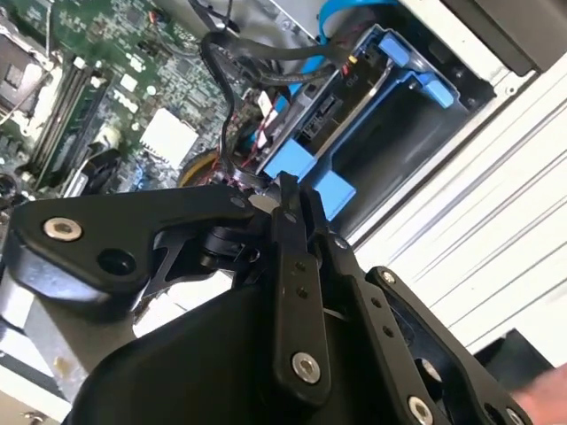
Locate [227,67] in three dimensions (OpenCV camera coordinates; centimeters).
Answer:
(-5.0, -13.1, 32.1)

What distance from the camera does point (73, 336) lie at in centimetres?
6.4

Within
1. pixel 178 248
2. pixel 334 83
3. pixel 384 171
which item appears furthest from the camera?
pixel 384 171

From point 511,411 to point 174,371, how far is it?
78mm

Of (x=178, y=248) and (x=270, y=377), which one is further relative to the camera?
(x=178, y=248)

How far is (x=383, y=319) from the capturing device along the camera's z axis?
0.087 m

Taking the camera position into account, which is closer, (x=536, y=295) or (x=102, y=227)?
(x=102, y=227)

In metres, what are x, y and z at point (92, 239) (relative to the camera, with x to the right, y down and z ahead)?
(-0.039, 0.006, 0.072)

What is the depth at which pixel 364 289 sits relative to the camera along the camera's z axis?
0.316 ft

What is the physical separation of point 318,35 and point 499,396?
218mm

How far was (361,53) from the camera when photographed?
0.601 feet

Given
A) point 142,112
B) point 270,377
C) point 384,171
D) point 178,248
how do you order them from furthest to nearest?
point 142,112 > point 384,171 > point 178,248 > point 270,377

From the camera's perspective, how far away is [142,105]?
0.346 m

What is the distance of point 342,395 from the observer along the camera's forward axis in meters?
0.071

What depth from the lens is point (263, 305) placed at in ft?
0.276

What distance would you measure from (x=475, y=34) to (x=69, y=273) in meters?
0.184

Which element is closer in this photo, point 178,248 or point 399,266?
point 178,248

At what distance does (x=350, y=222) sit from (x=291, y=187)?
3.62 inches

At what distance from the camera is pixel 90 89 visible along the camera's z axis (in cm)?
32.7

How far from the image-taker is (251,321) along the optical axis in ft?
0.259

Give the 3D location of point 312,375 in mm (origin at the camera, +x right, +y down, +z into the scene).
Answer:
(6, 30, 64)

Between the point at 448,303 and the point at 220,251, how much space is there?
0.382m

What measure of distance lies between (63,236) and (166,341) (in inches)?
1.15
